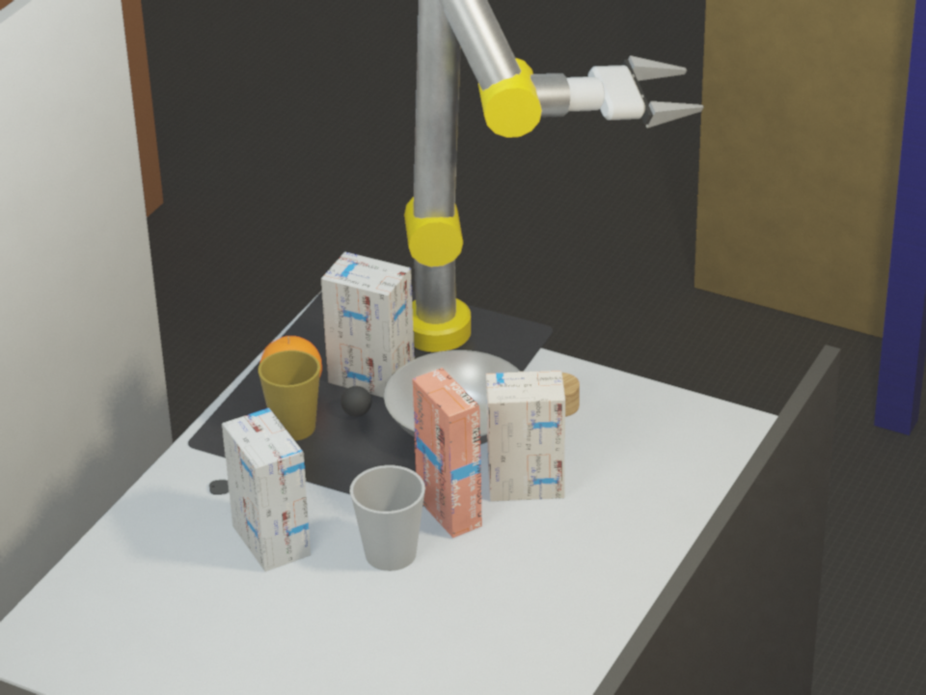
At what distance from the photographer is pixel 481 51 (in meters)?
2.959

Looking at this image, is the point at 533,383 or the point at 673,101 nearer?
the point at 533,383

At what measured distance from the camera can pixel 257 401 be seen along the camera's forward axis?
3.178m

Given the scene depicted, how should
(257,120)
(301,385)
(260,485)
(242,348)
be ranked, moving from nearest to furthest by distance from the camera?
(260,485) < (301,385) < (242,348) < (257,120)

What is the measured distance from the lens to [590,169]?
505.7 cm

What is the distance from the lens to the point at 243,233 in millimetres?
4893

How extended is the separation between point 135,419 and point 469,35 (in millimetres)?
956

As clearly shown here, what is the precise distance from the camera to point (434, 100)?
9.990 feet

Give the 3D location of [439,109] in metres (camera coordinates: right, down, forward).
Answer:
(-0.029, -0.296, 3.053)

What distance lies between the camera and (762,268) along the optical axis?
4.600m

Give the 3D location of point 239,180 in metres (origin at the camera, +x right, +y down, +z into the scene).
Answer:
(-0.460, -0.343, 5.050)

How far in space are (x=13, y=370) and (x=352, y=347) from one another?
0.483 m

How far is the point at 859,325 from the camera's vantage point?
4.565m

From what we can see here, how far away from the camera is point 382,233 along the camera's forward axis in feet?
16.018

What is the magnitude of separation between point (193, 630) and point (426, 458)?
0.348m

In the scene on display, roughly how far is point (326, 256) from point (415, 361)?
1.690 metres

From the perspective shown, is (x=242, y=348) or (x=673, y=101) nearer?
(x=242, y=348)
